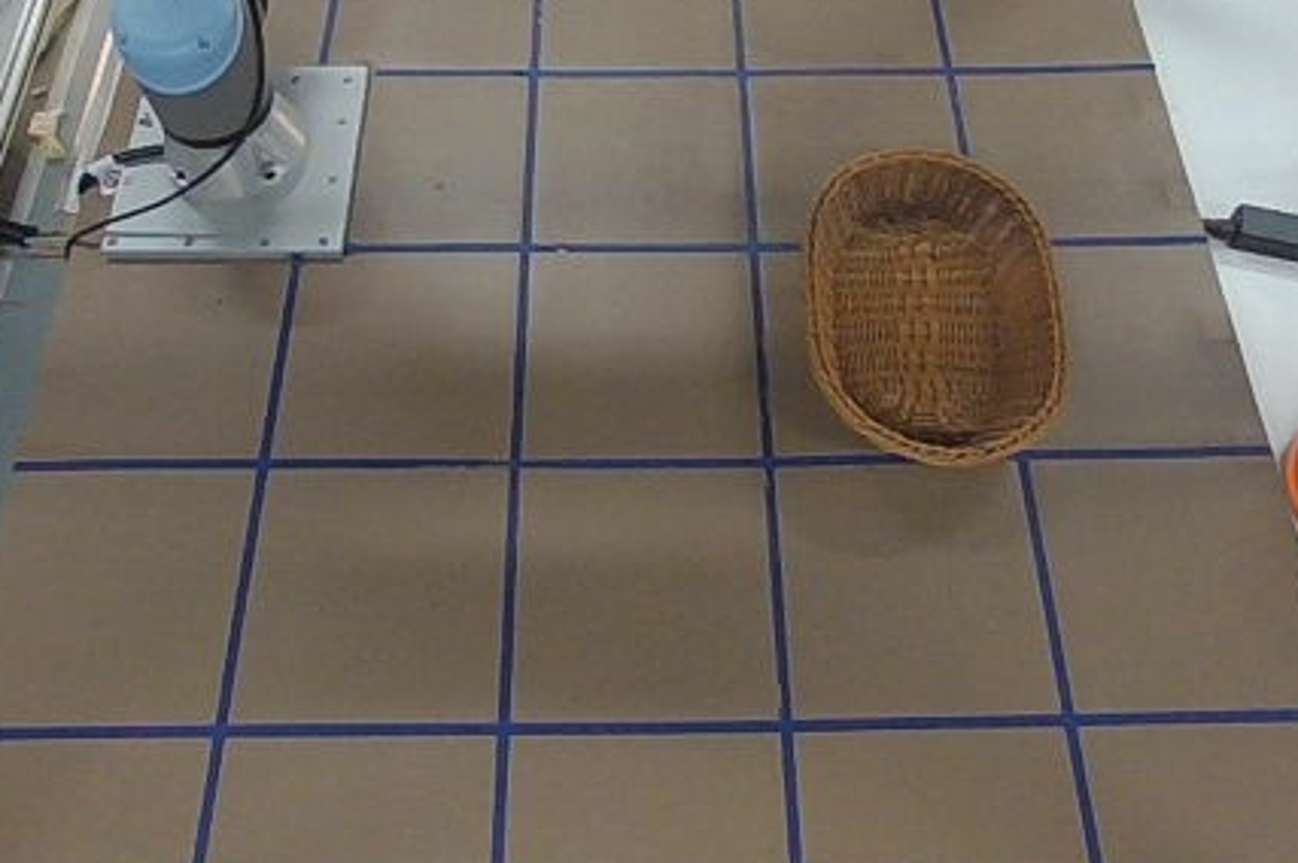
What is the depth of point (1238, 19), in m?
1.443
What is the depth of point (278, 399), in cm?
109.7
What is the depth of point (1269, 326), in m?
1.216
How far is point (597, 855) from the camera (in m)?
0.901
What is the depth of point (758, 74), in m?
1.302
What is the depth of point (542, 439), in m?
1.079
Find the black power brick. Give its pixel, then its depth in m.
(1247, 226), 1.265 m
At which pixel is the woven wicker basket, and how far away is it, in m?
(934, 278), 1.141 m
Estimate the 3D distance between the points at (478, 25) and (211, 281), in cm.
44.0
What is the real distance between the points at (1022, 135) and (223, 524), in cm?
93.5
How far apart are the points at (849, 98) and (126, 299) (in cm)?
81.6
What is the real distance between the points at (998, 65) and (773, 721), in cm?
78.7
